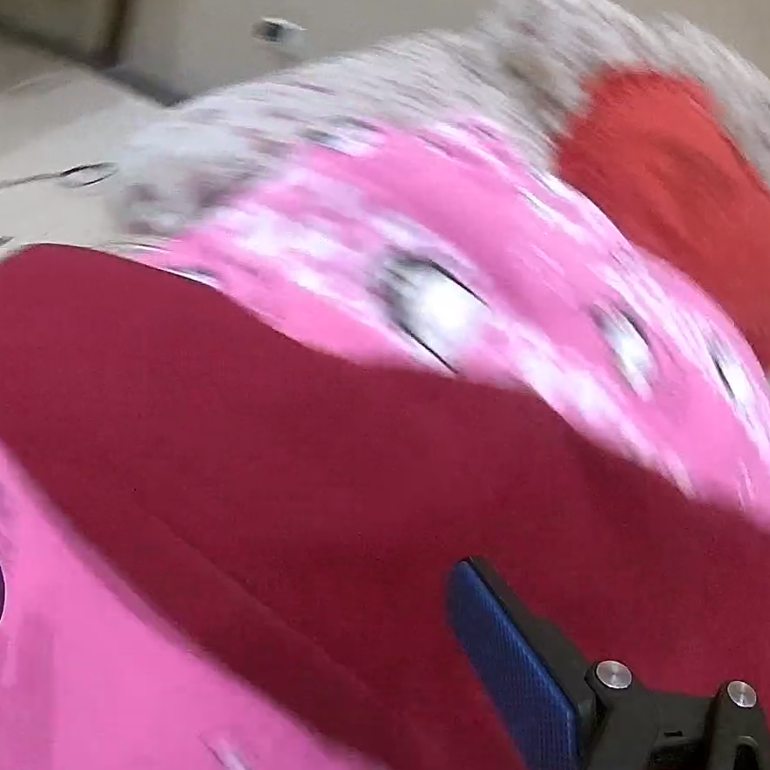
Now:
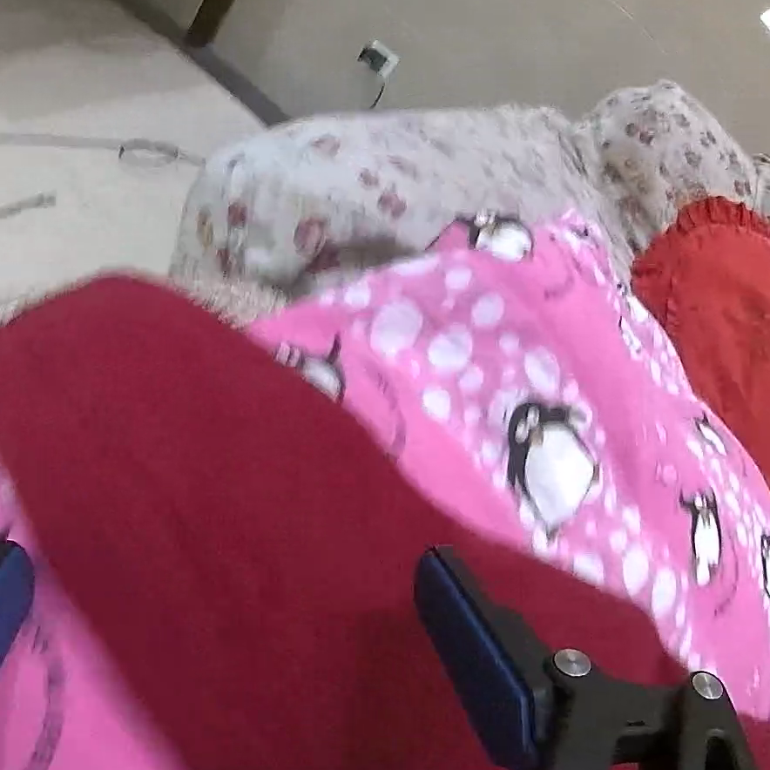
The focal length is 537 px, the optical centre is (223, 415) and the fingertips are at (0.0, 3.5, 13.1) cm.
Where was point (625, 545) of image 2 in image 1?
[532, 361]
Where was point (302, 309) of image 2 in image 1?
[183, 237]
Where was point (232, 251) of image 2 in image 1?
[142, 221]
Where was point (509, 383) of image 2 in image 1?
[369, 247]
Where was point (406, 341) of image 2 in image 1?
[273, 239]
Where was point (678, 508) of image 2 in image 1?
[587, 322]
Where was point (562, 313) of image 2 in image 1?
[420, 184]
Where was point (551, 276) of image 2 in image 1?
[407, 159]
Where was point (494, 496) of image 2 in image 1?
[376, 338]
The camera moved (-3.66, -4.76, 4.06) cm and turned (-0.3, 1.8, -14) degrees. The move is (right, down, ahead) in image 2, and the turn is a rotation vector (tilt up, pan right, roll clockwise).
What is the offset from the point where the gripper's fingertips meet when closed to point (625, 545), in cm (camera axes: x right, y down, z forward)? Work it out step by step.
In image 1: (532, 361)
Lens distortion: too large to triangulate
Depth by eye: about 17.5 cm
Right of the camera: about 17.0 cm
Down from the camera: about 5.5 cm
Offset = (right, down, depth) - fingertips = (17.0, 5.5, 17.5) - (0.0, 3.5, 13.1) = (17.0, 2.0, 4.4) cm
Between the fingers? no
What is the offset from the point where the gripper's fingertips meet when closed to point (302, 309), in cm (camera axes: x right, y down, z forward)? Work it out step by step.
In image 1: (183, 237)
Lens distortion: small
Corrected for the turn = (183, 237) rotated by (0.3, -1.8, 14) degrees = (211, 227)
Parallax in x = 211 - 302 = -91 px
Pixels from centre = 211 - 223 = -12 px
Depth = (focal length * move right - pixels from centre * move ahead) / parallax = (537 * (-3.66) - (-12) * 4.06) / (-91) = (-1965.42 - (-48.72)) / (-91) = -1916.7 / (-91) = 21.1 cm
Right of the camera: about 3.2 cm
Down from the camera: about -4.3 cm
Offset = (right, down, depth) - fingertips = (3.2, -4.3, 21.1) - (0.0, 3.5, 13.1) = (3.2, -7.8, 8.0) cm
Between the fingers? no
